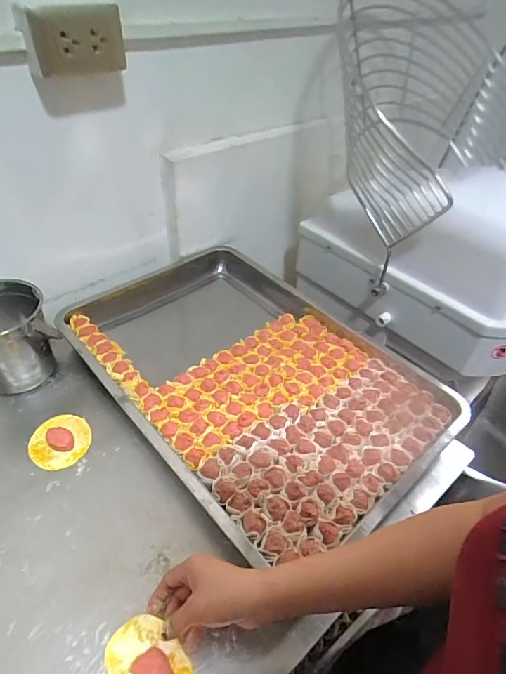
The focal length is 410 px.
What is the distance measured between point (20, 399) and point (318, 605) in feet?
1.70

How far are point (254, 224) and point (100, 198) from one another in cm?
42.0

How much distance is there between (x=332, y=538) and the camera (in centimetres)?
47.1

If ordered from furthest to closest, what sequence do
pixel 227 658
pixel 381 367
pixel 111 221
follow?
pixel 111 221, pixel 381 367, pixel 227 658

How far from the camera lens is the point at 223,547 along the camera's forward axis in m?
0.49

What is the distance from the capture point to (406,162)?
65.5 centimetres

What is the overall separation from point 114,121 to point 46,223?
20.1cm

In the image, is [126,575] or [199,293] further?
[199,293]

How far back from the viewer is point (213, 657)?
1.350 feet

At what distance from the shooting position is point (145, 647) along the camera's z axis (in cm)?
40.6

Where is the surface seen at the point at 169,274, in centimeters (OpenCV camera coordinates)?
(-17.6, -13.2, 86.2)

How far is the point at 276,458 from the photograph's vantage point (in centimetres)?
54.5

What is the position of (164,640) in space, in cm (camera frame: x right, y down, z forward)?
(-8.5, 29.2, 39.5)

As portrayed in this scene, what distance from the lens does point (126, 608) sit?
17.18 inches

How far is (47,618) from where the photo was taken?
16.84 inches

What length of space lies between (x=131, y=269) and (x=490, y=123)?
74.6 cm

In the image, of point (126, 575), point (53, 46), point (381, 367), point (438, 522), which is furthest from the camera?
point (381, 367)

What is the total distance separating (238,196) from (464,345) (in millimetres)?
568

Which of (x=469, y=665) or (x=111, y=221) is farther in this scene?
(x=111, y=221)

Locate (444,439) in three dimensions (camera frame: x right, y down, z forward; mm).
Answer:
(266, 143, 570)

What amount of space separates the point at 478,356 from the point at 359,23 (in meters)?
0.64

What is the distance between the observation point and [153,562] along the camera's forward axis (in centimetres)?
47.2

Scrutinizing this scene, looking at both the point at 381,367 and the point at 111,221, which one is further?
the point at 111,221
